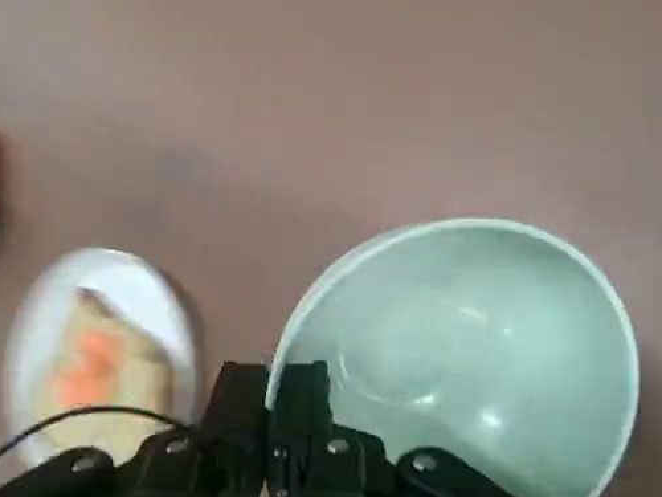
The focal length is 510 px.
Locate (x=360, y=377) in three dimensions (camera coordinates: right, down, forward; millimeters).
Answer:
(10, 43, 176)

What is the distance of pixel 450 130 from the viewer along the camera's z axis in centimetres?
31.3

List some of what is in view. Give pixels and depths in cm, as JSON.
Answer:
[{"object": "bowl", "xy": [475, 342], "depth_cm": 17.3}]

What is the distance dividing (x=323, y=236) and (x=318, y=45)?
141mm

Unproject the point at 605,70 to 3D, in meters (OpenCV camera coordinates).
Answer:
(0.149, -0.097, 0.280)

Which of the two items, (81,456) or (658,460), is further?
(658,460)

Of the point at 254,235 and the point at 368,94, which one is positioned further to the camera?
the point at 254,235

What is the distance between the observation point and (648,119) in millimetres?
268

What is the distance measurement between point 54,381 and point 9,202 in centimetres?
20.4

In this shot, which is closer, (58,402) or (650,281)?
(650,281)

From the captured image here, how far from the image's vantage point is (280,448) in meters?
0.107

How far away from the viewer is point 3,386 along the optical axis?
45.6 centimetres

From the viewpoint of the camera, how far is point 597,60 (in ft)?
0.927

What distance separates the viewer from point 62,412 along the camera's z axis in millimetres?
384

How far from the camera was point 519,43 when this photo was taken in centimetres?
30.2

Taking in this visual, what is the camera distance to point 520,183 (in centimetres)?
29.1

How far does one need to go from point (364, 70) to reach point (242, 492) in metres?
0.295

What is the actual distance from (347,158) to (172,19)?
0.226m
